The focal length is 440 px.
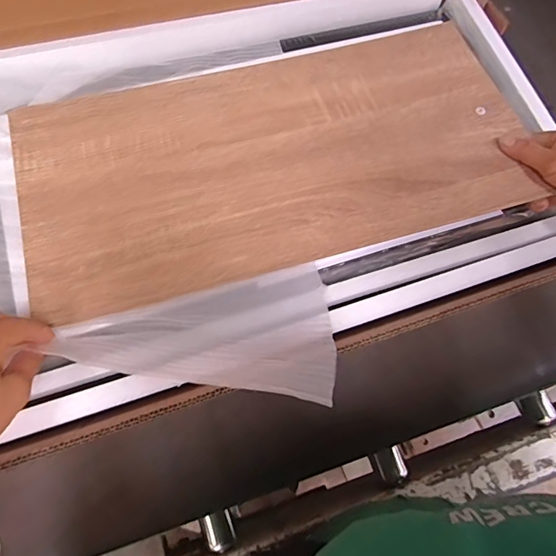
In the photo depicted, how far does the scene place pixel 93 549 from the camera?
446mm

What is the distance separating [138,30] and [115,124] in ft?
0.444

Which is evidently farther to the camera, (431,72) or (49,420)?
(431,72)

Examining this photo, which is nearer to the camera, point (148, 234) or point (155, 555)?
point (148, 234)

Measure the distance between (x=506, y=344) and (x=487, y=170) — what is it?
9.08 inches

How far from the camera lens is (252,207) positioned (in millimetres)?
444

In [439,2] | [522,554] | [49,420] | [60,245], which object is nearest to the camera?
[522,554]

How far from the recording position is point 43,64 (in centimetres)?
46.1

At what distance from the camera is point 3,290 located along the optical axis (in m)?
0.403

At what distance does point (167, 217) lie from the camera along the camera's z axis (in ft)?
1.415

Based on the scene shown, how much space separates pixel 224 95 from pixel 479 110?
0.286 metres

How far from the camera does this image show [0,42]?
0.583 m

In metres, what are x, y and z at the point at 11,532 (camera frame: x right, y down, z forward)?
(-0.264, 0.249, 0.438)

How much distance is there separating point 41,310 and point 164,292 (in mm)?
111

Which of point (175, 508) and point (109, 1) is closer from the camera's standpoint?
point (175, 508)

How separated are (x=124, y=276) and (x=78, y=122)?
185 millimetres

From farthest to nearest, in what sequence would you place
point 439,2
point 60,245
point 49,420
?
point 439,2
point 60,245
point 49,420

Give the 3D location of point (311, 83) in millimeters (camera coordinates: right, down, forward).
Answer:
(37, -225, 501)

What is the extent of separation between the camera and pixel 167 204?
1.432 feet

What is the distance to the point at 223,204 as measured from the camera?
1.454ft

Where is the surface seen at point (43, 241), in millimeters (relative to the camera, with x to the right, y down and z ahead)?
(-226, -35, 407)

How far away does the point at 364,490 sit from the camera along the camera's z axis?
0.542 meters

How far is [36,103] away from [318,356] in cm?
40.0
